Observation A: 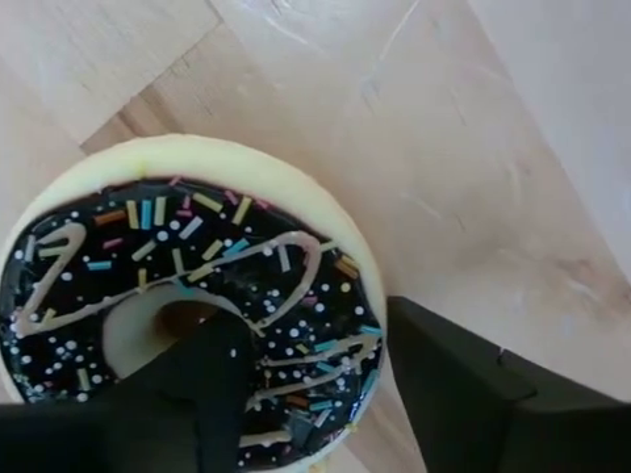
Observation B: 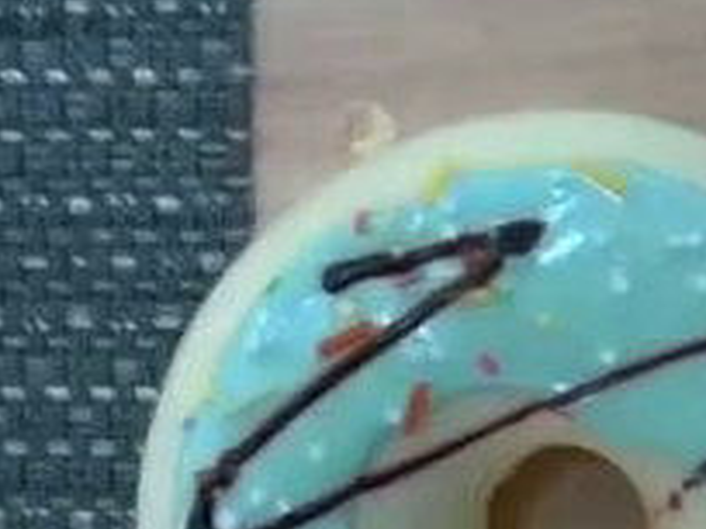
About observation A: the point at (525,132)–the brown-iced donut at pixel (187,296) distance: 84 mm
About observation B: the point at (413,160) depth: 106 mm
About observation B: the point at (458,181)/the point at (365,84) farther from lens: the point at (365,84)
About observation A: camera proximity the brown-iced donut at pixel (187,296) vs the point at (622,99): the brown-iced donut at pixel (187,296)
